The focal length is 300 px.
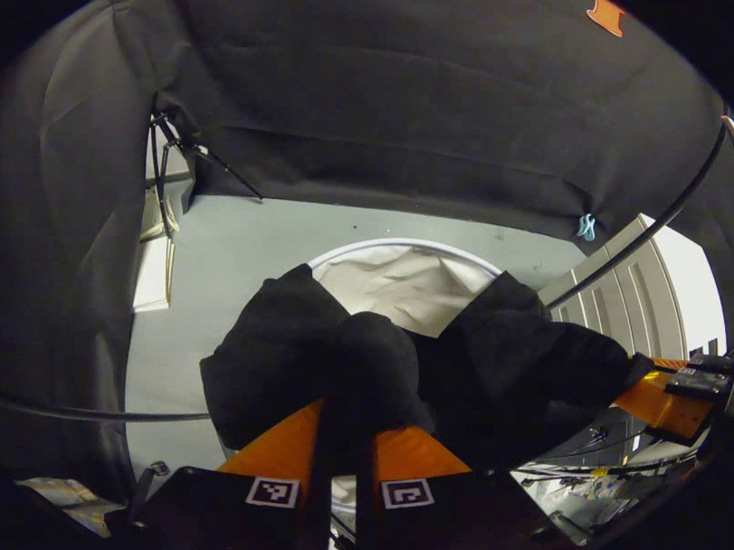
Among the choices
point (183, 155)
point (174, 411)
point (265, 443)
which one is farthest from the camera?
point (183, 155)

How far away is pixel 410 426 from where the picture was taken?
4.51 inches

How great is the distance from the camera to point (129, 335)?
0.621 metres

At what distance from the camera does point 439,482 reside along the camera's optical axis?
69 mm

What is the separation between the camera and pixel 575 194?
89.5 centimetres

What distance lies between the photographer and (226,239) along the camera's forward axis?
32.82 inches

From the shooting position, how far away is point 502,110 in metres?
0.626

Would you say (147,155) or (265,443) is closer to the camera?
(265,443)

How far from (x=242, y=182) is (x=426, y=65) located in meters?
0.709

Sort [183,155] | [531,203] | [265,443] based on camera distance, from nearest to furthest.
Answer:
1. [265,443]
2. [183,155]
3. [531,203]

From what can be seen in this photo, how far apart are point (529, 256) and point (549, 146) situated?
1.755 feet

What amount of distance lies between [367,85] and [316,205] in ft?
1.595

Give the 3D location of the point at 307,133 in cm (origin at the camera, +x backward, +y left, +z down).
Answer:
(-76.6, 17.4, -48.7)

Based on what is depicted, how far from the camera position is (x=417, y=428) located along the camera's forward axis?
0.113 metres

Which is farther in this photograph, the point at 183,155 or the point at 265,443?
the point at 183,155

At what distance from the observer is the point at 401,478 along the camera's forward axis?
0.075 metres

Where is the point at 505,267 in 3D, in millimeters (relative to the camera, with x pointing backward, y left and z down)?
(-998, -520, -32)

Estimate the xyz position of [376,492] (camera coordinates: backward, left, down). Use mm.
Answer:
(-67, -4, 79)

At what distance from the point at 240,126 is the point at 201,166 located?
0.220m

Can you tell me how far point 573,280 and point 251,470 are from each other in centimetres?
78.1

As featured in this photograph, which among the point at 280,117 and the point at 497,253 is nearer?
the point at 280,117

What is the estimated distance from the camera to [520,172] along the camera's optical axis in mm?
825

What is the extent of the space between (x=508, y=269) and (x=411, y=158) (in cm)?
57.0
